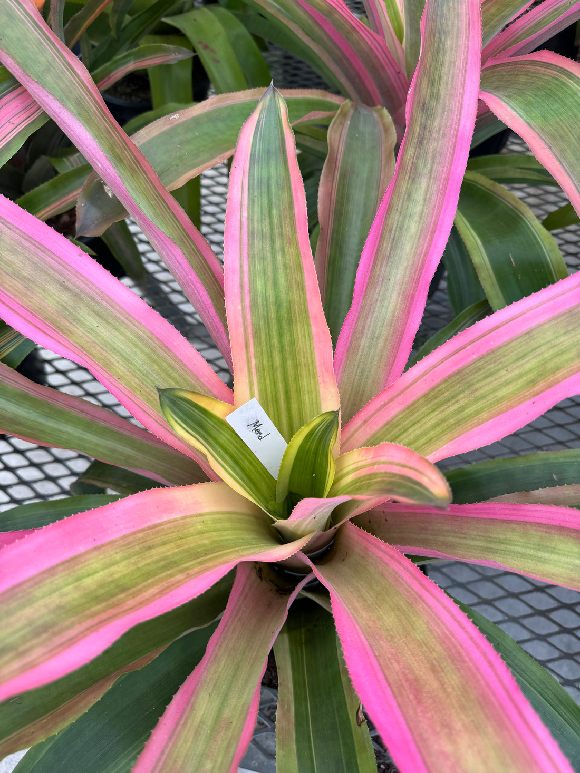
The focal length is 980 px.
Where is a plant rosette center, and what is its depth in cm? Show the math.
Location: (301, 470)
Endpoints: (164, 414), (442, 507)
Size in the image = √((442 − 164)² + (507 − 414)²) = 293 px
True size ≈ 20.5 cm
Depth = focal length × true size ÷ size in the image = 980 × 20.5 ÷ 293 = 68.6 cm
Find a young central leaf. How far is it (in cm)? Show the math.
Location: (218, 443)
Endpoints: (168, 389), (271, 501)
Size in the image = √((271 − 168)² + (501 − 389)²) = 152 px
True size ≈ 10.7 cm
Depth = focal length × true size ÷ size in the image = 980 × 10.7 ÷ 152 = 69.0 cm
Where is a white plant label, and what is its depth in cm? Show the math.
Location: (259, 434)
Endpoints: (240, 405), (279, 468)
Size in the image = √((279 − 240)² + (468 − 405)²) = 74 px
True size ≈ 5.3 cm
Depth = focal length × true size ÷ size in the image = 980 × 5.3 ÷ 74 = 70.2 cm
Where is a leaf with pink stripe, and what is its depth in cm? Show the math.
Location: (273, 278)
Endpoints: (263, 96), (288, 439)
Size in the image = √((288 − 263)² + (439 − 96)²) = 344 px
True size ≈ 26.1 cm
Depth = focal length × true size ÷ size in the image = 980 × 26.1 ÷ 344 = 74.4 cm
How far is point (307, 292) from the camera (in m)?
0.74
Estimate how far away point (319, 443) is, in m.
0.67
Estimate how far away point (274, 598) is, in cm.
73.6
